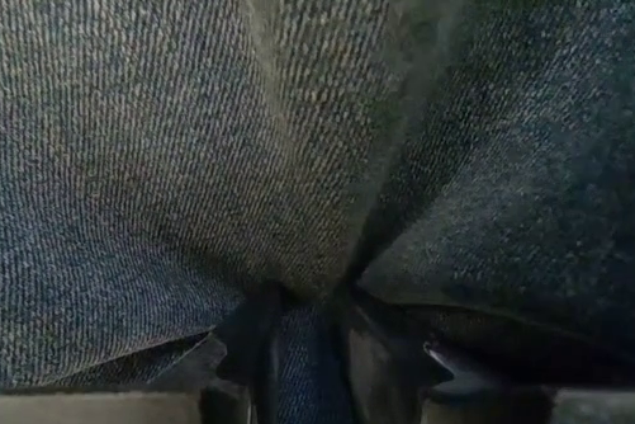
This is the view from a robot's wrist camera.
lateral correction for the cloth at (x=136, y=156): Left.
